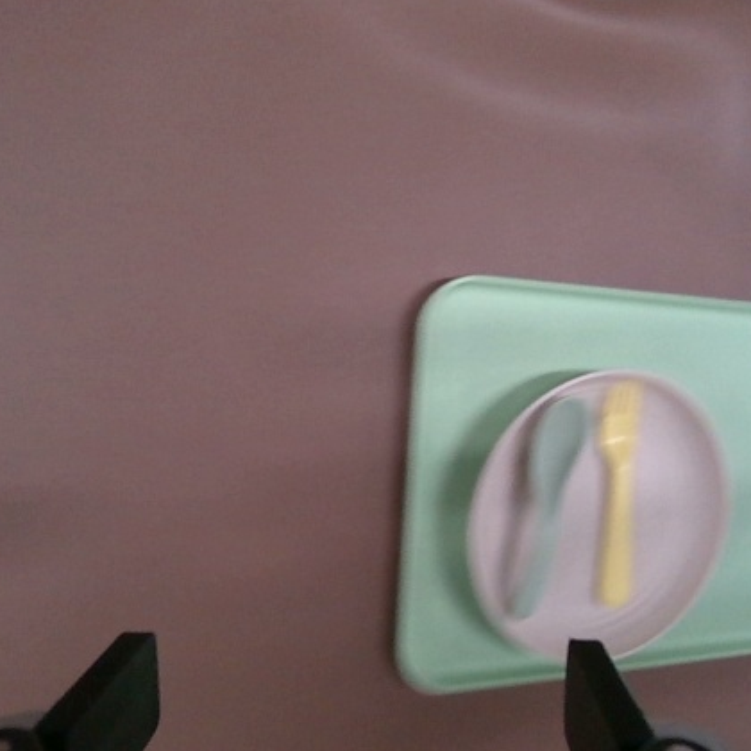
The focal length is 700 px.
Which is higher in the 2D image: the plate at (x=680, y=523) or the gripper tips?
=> the plate at (x=680, y=523)
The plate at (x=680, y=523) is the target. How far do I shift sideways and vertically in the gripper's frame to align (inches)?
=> right 7.8in / down 1.5in
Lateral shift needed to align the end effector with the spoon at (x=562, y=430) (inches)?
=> right 4.2in
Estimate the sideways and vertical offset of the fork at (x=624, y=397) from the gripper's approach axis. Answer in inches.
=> right 5.9in / up 1.9in
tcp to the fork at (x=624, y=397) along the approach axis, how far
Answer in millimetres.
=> about 288mm
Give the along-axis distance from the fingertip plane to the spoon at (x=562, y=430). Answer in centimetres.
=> about 27.2cm
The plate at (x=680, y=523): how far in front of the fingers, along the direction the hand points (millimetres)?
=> about 308mm
